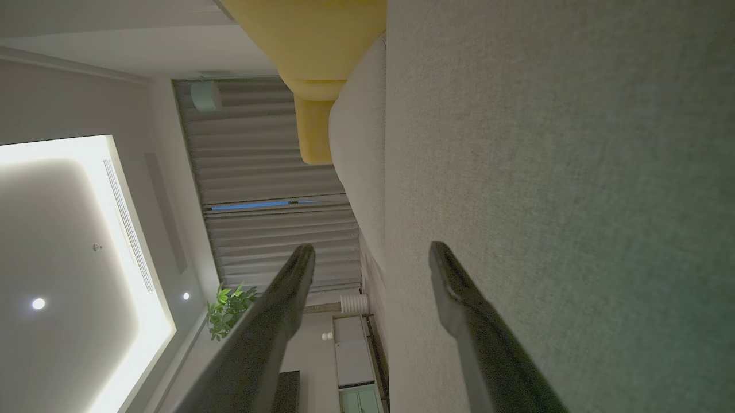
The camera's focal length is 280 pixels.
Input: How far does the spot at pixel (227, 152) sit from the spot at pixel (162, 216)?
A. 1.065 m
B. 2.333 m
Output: A. 1.065 m
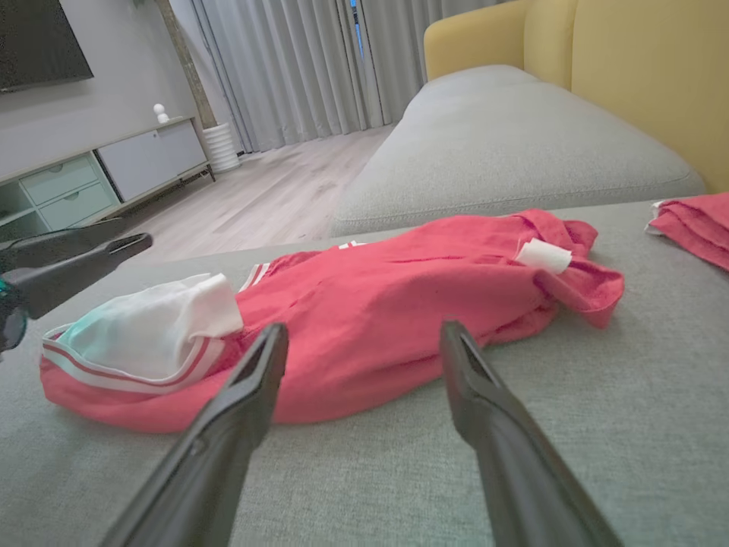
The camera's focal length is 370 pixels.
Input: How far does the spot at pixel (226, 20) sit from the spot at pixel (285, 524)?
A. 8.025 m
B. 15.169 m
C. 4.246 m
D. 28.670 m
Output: C. 4.246 m
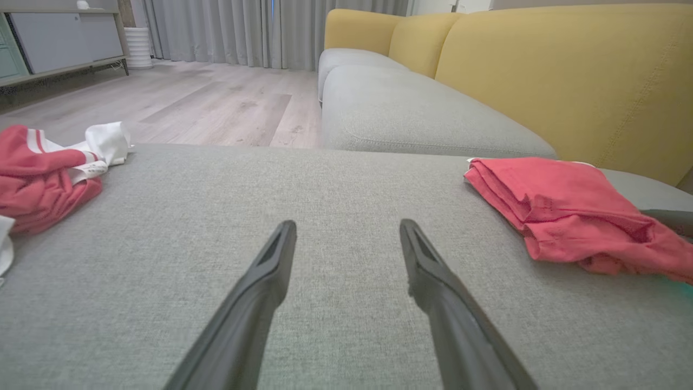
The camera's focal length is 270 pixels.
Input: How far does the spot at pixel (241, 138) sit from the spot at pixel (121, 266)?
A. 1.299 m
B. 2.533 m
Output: A. 1.299 m
